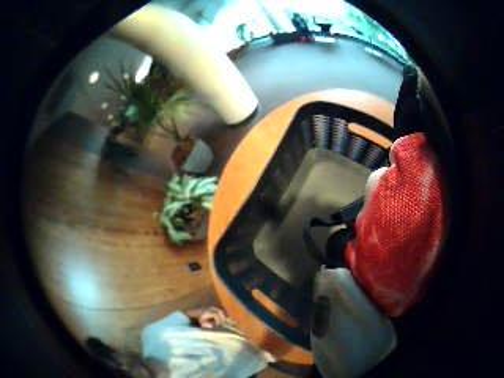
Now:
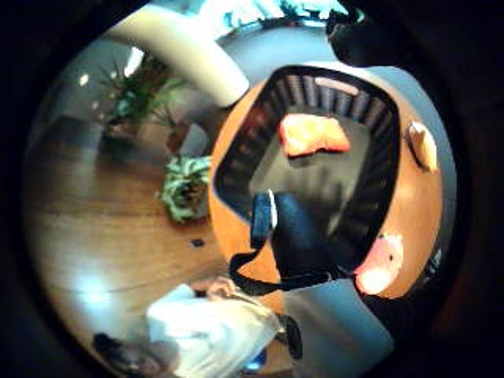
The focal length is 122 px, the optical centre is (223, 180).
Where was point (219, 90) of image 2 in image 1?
[227, 107]
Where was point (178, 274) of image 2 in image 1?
[172, 299]
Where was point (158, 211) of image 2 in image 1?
[155, 230]
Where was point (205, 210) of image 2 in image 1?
[203, 233]
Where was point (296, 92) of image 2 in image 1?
[321, 134]
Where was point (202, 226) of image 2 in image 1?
[199, 248]
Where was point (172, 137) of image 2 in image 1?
[177, 150]
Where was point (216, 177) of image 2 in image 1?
[220, 241]
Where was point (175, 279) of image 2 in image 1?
[169, 304]
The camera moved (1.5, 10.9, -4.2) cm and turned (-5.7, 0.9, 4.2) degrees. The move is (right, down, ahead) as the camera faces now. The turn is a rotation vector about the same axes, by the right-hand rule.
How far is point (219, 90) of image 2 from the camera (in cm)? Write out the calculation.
In image 1: (227, 107)
Lens distortion: too large to triangulate
Estimated depth ≈ 142.3 cm
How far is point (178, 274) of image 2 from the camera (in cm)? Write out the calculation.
In image 1: (172, 299)
Lens distortion: too large to triangulate
Estimated depth ≈ 62.5 cm
